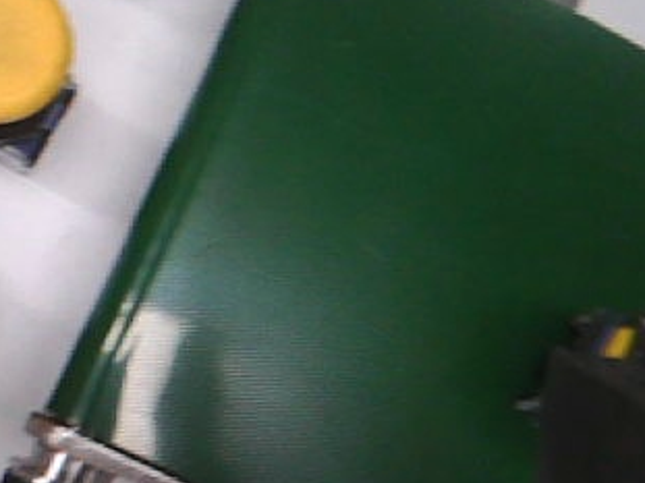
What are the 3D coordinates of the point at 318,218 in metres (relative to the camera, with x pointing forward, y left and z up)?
(0.246, 0.001, 0.006)

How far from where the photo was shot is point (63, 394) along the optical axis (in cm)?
22.8

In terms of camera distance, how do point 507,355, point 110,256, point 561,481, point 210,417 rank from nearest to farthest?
point 561,481 < point 210,417 < point 507,355 < point 110,256

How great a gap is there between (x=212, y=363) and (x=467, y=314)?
64mm

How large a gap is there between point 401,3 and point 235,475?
0.123m

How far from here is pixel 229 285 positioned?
0.239 meters

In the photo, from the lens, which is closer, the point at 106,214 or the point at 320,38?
the point at 320,38

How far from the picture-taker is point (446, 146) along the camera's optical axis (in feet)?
0.844

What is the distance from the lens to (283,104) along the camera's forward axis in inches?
9.70

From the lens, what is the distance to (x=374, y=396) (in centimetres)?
24.6

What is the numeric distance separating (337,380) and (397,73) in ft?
0.253

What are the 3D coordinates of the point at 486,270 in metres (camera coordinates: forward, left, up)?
(0.257, -0.040, -0.007)

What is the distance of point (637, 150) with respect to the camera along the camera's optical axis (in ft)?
0.891

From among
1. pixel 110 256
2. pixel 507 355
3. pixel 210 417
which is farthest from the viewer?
pixel 110 256

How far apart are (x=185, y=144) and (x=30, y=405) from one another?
0.099 metres

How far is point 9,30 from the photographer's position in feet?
0.733

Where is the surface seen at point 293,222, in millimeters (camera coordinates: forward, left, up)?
(245, 7, 4)

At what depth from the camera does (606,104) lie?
0.270 m

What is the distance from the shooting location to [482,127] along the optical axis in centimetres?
26.0

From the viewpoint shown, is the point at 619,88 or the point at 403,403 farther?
the point at 619,88

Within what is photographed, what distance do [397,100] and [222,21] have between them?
85 millimetres

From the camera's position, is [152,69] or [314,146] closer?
[314,146]

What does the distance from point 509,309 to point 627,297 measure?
0.032 metres
